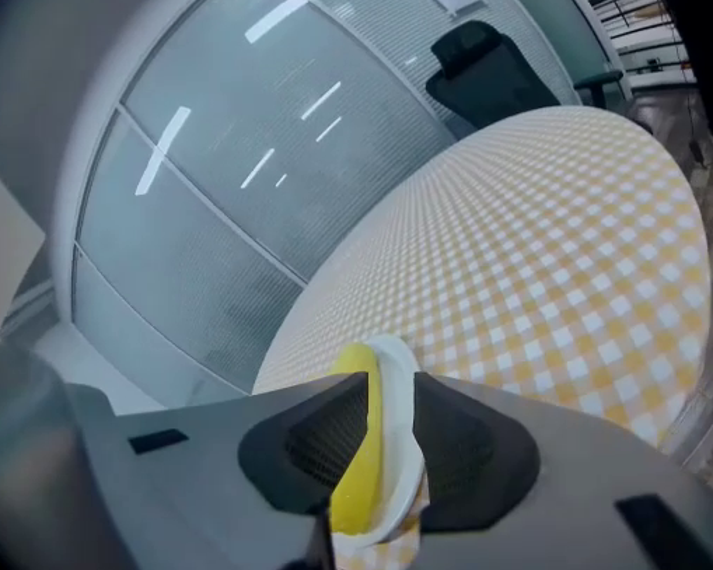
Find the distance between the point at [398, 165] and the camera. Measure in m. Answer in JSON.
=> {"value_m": 0.907}
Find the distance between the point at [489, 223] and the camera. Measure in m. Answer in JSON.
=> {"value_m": 0.205}
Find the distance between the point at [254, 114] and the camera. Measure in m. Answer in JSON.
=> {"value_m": 0.778}
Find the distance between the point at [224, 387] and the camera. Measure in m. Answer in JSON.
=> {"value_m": 1.504}
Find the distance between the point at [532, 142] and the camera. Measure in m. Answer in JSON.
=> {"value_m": 0.220}
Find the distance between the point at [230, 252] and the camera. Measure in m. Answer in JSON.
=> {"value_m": 1.057}
